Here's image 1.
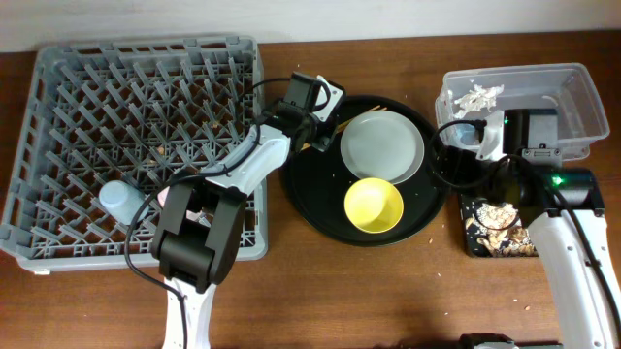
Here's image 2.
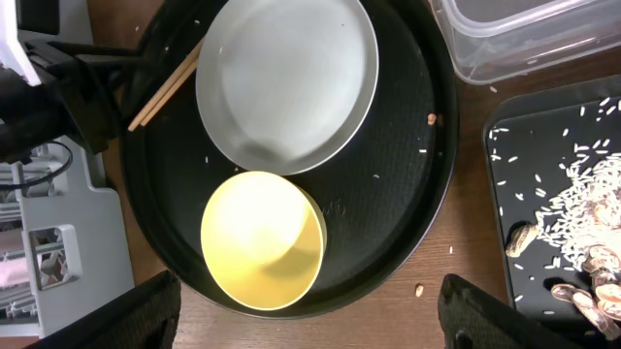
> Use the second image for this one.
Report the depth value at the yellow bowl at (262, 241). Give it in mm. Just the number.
312
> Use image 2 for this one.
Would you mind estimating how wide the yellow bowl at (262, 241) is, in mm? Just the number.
118
